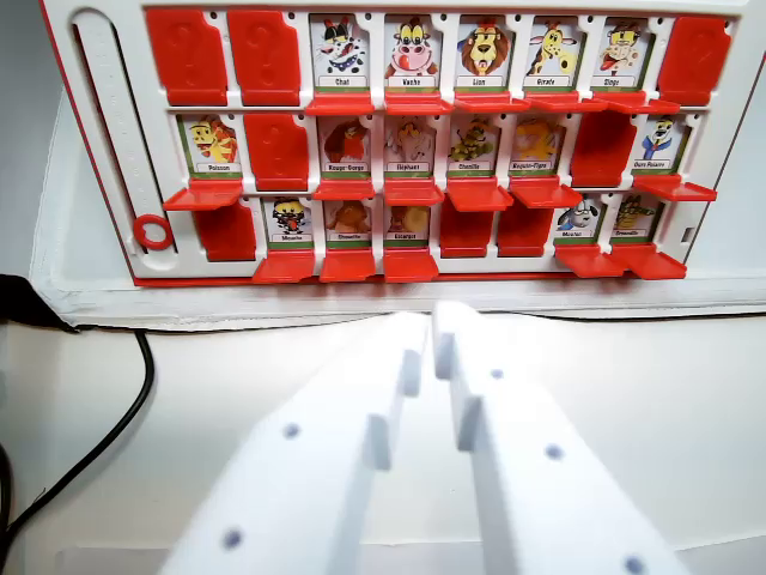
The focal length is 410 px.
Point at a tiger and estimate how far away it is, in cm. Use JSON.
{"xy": [536, 146], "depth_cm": 21.1}
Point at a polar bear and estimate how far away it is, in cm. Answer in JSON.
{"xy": [660, 144], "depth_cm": 21.5}
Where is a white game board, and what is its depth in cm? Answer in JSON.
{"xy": [108, 144], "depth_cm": 19.6}
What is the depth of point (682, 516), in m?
0.231
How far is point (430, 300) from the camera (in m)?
0.246
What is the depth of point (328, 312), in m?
0.246
